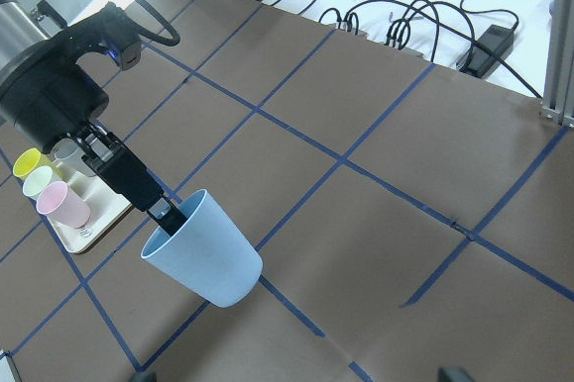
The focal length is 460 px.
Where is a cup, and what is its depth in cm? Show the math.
Position in the image: (206, 255)
Endpoints: (181, 283), (235, 226)
Size in pixels = √((235 − 181)² + (283 − 226)²) = 79 px
Real size ≈ 7.5 cm
Depth = focal length × real size ÷ size in pixels = 460 × 7.5 ÷ 79 = 43.7 cm
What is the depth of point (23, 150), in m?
1.210
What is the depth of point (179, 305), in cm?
76.4
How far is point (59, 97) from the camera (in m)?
0.369
